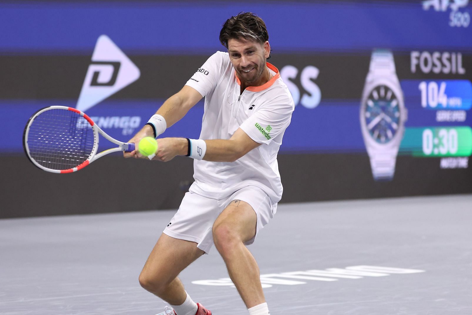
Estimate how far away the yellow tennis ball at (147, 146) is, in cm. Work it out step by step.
Endpoints: (150, 137), (150, 159)
Physical size ≈ 8.7 cm
Size in the image = 159 - 137 = 22 px
Focal length ≈ 1660 px
Distance from the camera = focal length · physical size / size in the image = 1660 · 8.7 / 22 = 656.5 cm
